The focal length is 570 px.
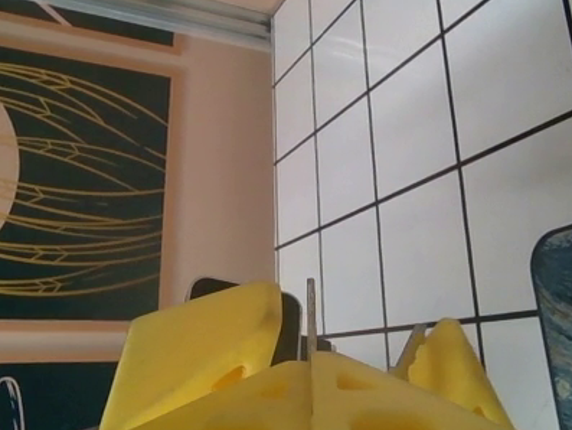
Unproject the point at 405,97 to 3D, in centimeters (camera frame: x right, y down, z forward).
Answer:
(9.3, -9.2, 43.7)

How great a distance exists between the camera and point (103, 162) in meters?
0.67

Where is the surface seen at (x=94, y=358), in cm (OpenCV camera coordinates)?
(-20.4, 15.2, 62.1)

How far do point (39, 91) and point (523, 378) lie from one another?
1.933 ft

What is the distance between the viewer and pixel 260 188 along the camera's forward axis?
0.70 metres

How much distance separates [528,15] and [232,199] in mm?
460

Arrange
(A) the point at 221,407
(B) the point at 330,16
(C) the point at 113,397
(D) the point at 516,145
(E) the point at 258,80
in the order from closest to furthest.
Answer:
(A) the point at 221,407, (C) the point at 113,397, (D) the point at 516,145, (B) the point at 330,16, (E) the point at 258,80

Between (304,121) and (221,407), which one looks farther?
(304,121)

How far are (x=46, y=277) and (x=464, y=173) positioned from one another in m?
0.46

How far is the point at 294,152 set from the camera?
618 mm

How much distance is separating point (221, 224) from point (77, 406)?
0.831 feet

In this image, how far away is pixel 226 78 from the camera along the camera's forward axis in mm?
762

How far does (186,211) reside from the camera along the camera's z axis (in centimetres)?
69.7

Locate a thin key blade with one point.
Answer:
[310, 323]

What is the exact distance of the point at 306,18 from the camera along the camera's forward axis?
618mm

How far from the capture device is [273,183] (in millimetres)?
668

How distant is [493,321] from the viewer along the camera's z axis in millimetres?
339

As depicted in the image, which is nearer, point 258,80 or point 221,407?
point 221,407
